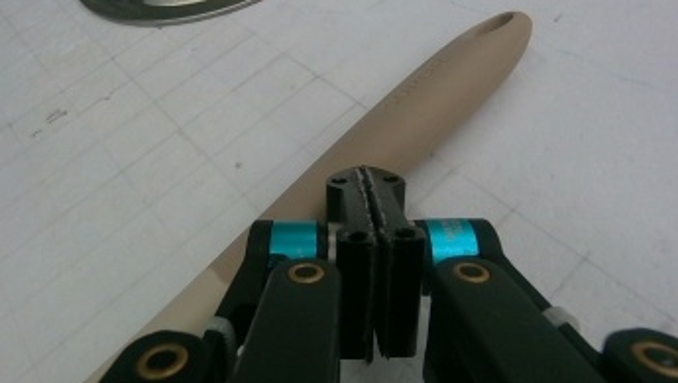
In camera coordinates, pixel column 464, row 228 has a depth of 7.6 centimeters.
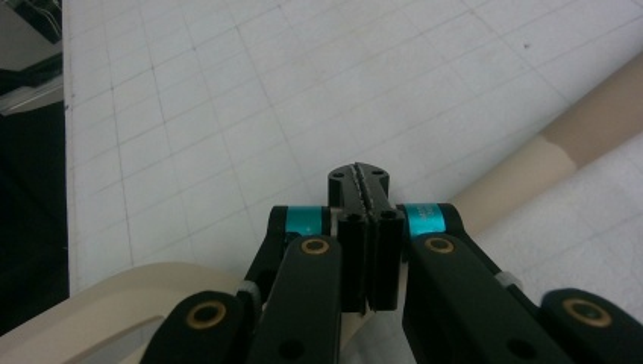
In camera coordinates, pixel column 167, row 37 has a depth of 17.7 centimeters.
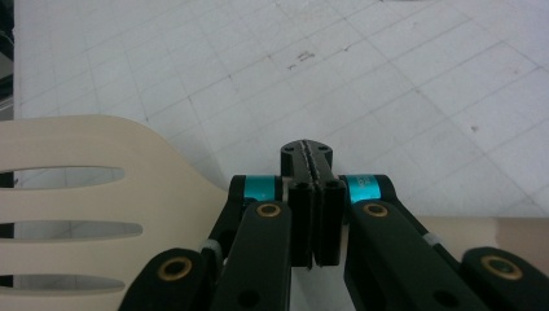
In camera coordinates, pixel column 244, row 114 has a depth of 13.7 centimeters.
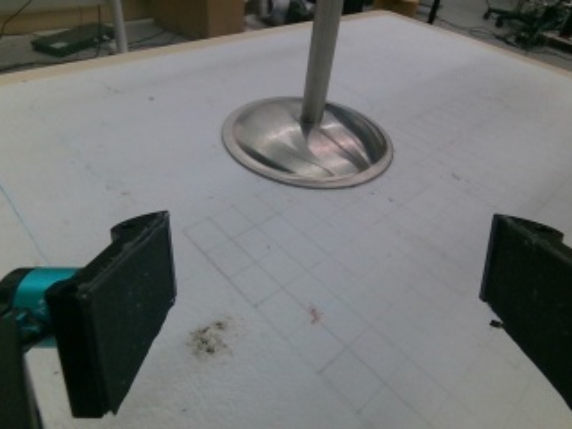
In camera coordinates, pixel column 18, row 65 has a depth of 176.0 centimeters.
